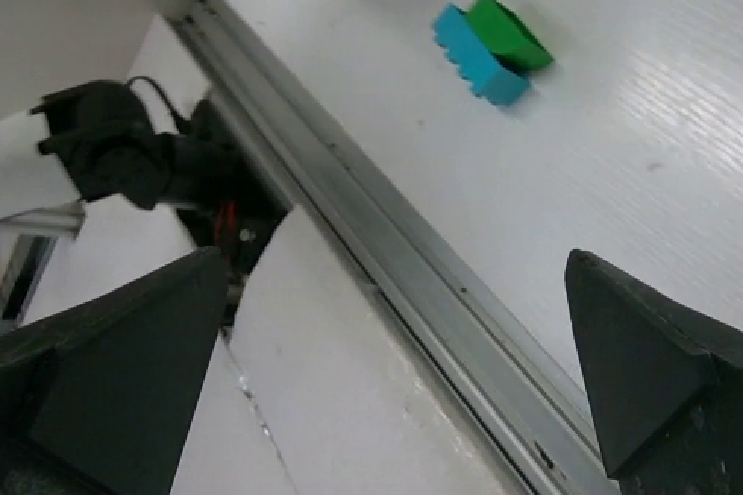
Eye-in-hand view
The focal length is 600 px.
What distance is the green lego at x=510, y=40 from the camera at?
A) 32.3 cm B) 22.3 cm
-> A
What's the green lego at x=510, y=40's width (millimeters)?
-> 22 mm
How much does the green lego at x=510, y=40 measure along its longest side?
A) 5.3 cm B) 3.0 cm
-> A
